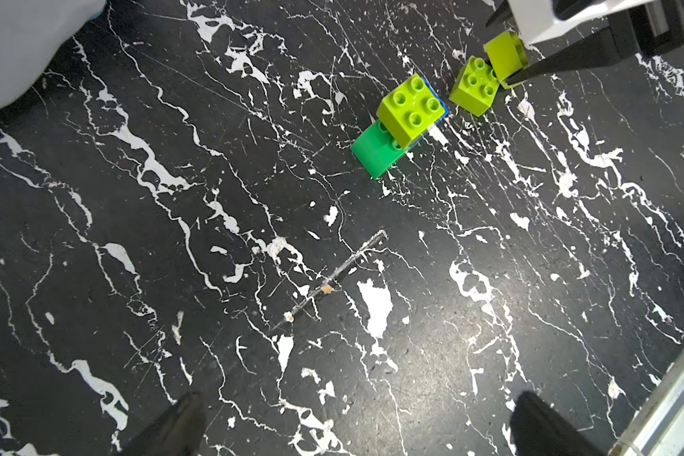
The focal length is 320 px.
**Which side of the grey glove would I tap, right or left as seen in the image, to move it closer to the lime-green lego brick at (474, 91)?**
Left.

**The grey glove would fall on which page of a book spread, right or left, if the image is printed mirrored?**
Right.

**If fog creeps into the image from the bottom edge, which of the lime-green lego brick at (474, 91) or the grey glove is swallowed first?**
The lime-green lego brick.

